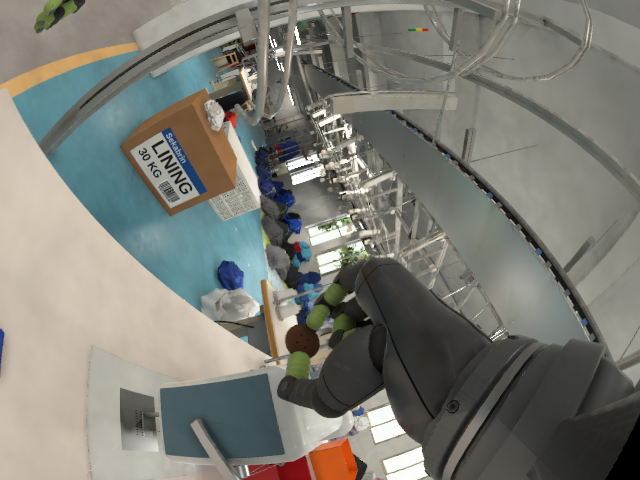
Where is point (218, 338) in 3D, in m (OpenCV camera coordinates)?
(-0.260, 0.252, 0.555)

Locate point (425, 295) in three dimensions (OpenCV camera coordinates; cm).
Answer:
(4.5, 2.4, 9.6)

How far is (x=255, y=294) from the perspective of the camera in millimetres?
3325

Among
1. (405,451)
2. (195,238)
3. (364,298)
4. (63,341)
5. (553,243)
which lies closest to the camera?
(364,298)

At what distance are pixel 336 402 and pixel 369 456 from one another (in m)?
6.347

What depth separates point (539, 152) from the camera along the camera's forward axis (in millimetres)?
2151

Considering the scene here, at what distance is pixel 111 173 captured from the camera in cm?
108.8

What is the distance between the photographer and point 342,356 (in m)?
0.094

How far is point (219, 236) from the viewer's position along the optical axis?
2711 millimetres

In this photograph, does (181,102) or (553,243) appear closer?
(181,102)

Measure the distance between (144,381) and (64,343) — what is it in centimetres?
14.6

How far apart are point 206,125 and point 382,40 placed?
5787 mm

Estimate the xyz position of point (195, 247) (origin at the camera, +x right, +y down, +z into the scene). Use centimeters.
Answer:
(-113.7, 6.8, 203.9)

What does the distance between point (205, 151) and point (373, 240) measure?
3806mm

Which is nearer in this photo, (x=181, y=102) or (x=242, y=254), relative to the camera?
(x=181, y=102)

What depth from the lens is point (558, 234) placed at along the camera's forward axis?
2.204 m

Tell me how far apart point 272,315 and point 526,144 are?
368.7 cm

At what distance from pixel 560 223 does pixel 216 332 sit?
3.829m

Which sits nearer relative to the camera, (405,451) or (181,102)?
(181,102)

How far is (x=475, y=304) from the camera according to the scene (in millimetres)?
4971

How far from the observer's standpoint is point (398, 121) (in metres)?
2.511

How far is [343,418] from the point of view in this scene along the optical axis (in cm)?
40.1

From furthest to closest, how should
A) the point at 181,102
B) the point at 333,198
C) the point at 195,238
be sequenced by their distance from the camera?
the point at 333,198 → the point at 195,238 → the point at 181,102
